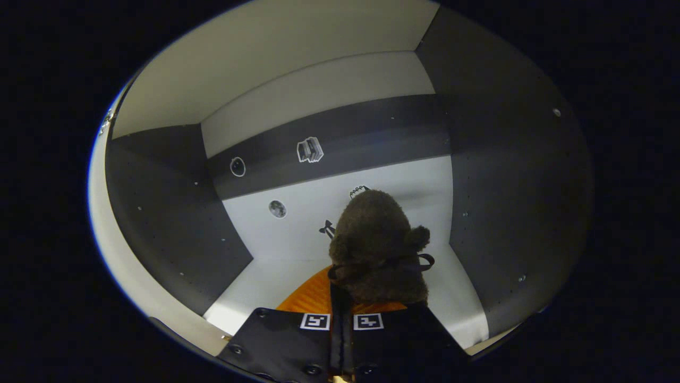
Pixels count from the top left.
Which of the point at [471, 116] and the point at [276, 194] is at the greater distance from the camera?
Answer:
Comparing the point at [471, 116] with the point at [276, 194], the object at greater depth is the point at [276, 194].
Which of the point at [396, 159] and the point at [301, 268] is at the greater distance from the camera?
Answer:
Comparing the point at [396, 159] with the point at [301, 268], the object at greater depth is the point at [301, 268].
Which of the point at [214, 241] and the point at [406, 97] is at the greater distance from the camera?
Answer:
Comparing the point at [214, 241] with the point at [406, 97], the object at greater depth is the point at [214, 241].
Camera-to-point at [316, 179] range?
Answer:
From the viewpoint of this photo, the point at [316, 179] is 28.6 centimetres away.
